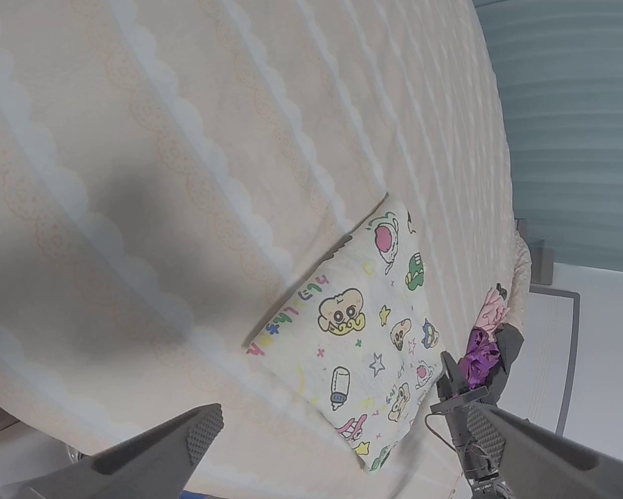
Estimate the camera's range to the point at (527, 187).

~49 in

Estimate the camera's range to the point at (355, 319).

~8 in

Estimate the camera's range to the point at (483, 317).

~26 in

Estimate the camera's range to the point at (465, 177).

~20 in

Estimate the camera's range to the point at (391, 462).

~14 in

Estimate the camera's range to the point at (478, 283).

~25 in

